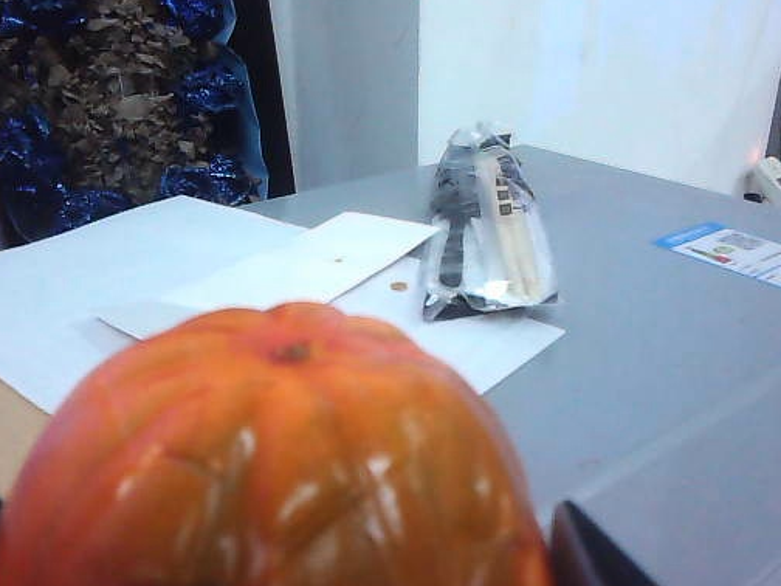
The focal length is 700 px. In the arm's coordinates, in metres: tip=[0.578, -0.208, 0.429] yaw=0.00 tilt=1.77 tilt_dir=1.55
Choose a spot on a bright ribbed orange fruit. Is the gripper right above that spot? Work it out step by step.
Bright ribbed orange fruit: pixel (281, 453)
Going straight down, the gripper lands at: (279, 511)
Offset right in the image ≈ 0.004 m
Offset up in the image ≈ -0.018 m (measured parallel to the ground, though from here the point appears above the landing spot)
Image right, in the arm's axes = (cos(yaw), sin(yaw)) = (cos(0.00), sin(0.00)) = (1.000, 0.000)
Image up, in the arm's axes = (-sin(yaw), cos(yaw)) = (0.000, 1.000)
Move = offset right * image right + offset up * image up = 0.004 * (1.000, 0.000) + (-0.018) * (0.000, 1.000) = (0.004, -0.018) m
Goal = tip + move = (0.578, -0.208) + (0.004, -0.018) = (0.582, -0.226) m
Length of the move = sqrt(0.004^2 + (-0.018)^2) = 0.018 m
Lined up (within 0.02 m)? 0.018 < 0.02, so yes
